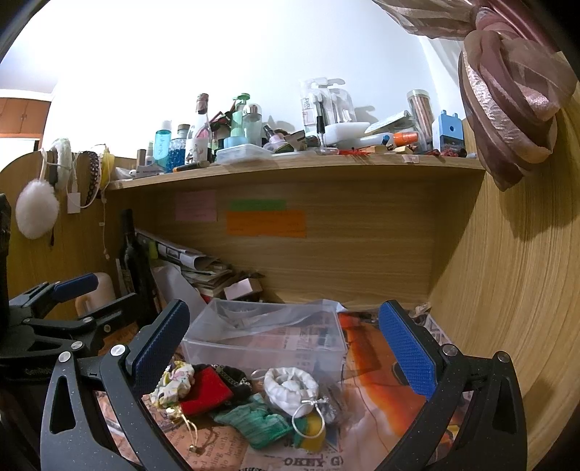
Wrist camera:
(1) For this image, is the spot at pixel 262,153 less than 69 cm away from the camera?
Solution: Yes.
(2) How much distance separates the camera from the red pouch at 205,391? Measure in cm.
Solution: Around 22.2 cm.
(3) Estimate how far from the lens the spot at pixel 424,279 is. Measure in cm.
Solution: Around 45.4 cm.
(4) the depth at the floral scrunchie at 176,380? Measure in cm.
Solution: Around 22.2 cm.
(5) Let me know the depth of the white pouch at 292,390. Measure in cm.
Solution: Around 21.6 cm.
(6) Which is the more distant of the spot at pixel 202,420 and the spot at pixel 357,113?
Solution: The spot at pixel 357,113.
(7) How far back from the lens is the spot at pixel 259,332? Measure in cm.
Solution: Around 44.5 cm.
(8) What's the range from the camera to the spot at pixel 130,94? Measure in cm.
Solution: Around 58.7 cm.
